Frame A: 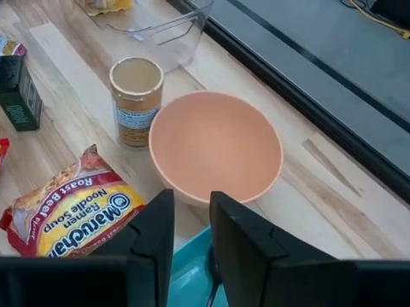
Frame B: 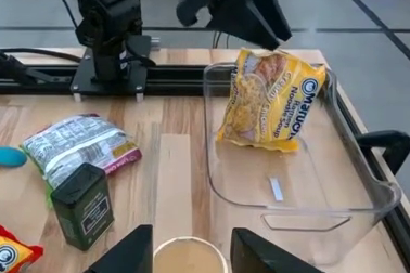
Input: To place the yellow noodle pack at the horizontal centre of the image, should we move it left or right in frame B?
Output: left
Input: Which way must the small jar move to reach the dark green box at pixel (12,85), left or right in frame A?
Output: left
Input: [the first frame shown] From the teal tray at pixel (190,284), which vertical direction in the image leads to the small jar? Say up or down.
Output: up
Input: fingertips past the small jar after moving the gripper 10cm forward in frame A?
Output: nope
